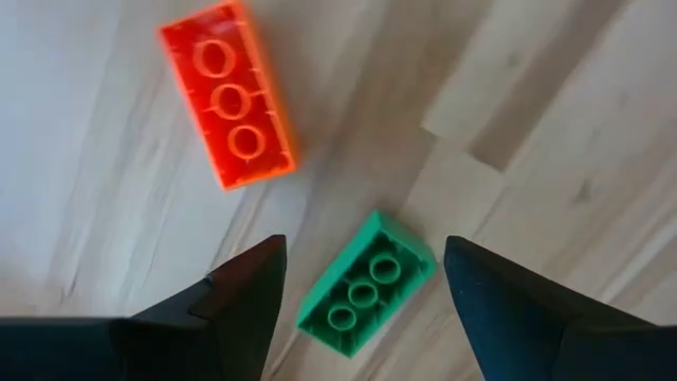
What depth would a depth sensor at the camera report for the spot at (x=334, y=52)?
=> 0.141 m.
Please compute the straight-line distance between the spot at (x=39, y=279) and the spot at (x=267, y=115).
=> 0.163 m.
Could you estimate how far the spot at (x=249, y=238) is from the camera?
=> 0.170 m.
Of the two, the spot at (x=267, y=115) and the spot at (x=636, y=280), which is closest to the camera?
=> The spot at (x=267, y=115).
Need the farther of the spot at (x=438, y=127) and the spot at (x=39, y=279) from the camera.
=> The spot at (x=39, y=279).
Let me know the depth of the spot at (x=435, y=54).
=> 0.140 m.
